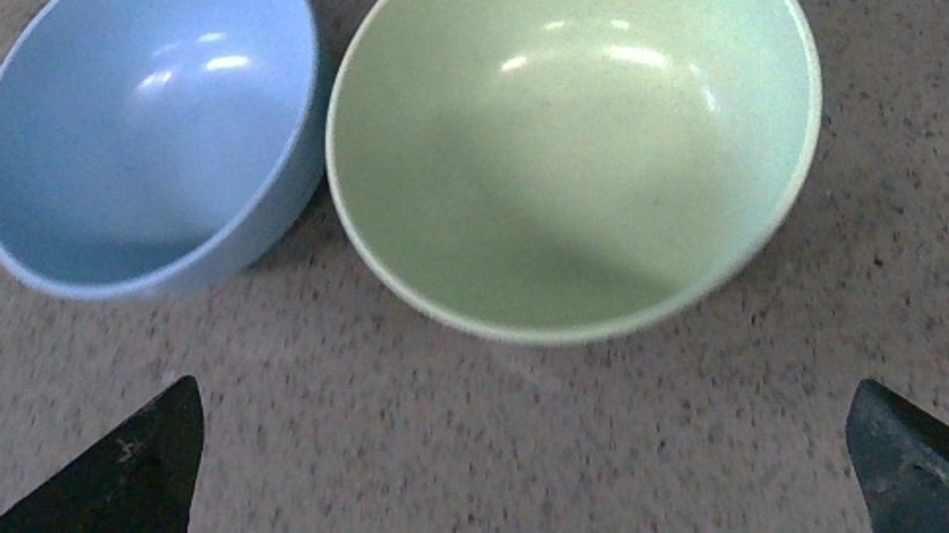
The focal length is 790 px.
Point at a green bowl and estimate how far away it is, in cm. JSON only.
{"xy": [575, 109], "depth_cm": 26.9}
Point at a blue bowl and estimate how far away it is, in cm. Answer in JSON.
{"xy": [150, 139], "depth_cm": 31.2}
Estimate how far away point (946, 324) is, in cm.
21.6
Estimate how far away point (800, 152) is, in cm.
18.7
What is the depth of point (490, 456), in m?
0.242
